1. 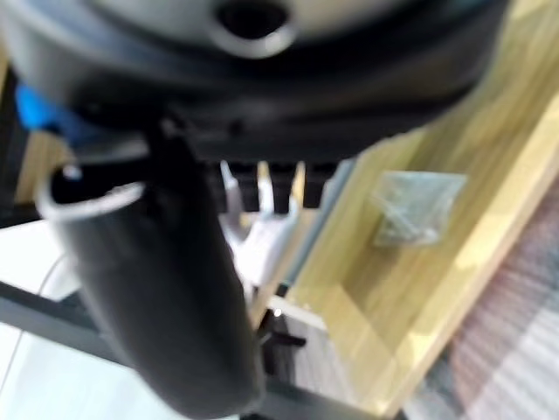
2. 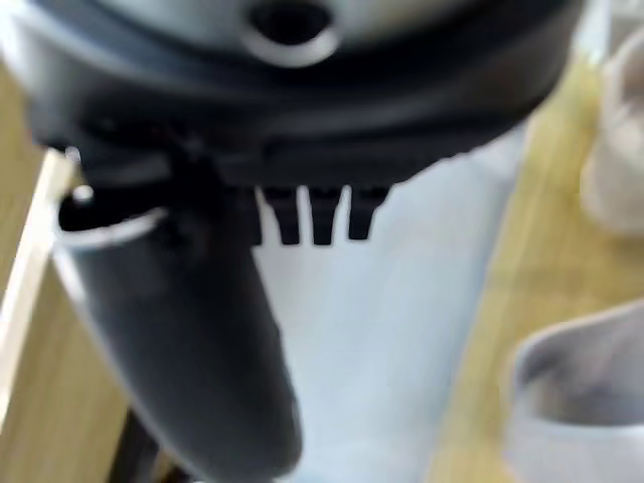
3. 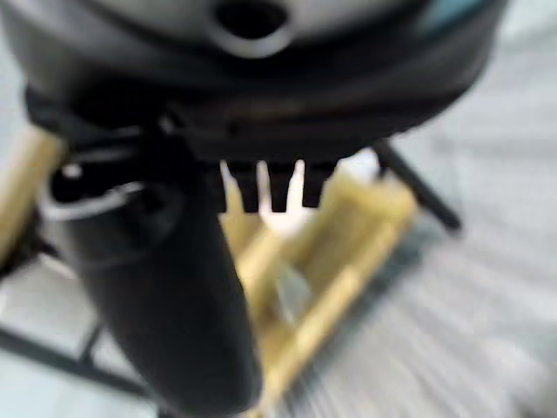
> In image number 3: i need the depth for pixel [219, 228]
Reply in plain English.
It's roughly 0.075 metres from the lens.
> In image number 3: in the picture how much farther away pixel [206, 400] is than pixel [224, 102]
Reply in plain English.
About 0.040 metres.
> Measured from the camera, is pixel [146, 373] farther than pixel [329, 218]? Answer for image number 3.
nope
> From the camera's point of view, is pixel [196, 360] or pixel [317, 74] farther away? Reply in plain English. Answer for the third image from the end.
Pixel [196, 360] is more distant.
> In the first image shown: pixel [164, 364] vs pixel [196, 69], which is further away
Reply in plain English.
Probably pixel [164, 364].
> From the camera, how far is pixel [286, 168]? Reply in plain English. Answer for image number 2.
Somewhere near 0.061 metres.
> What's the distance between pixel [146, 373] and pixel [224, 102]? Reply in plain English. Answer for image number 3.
It comes to 0.080 metres.
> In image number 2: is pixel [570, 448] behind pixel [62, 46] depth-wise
yep
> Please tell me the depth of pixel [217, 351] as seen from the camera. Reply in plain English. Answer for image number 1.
Depth: 0.077 metres.
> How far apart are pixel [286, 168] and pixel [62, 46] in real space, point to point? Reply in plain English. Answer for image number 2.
0.037 metres
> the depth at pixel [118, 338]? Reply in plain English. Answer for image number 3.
0.071 metres or so.
